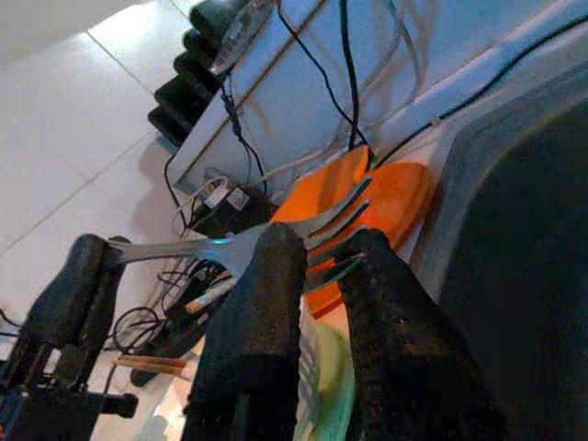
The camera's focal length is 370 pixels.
Is it more than 70 centimetres from the camera to the spot at x=190, y=177? (yes/no) yes
Which is at a greater distance from the camera, the spot at x=82, y=45 or the spot at x=271, y=56? I think the spot at x=82, y=45.
Which is further into the scene, the spot at x=71, y=187 or the spot at x=372, y=63? I think the spot at x=71, y=187.
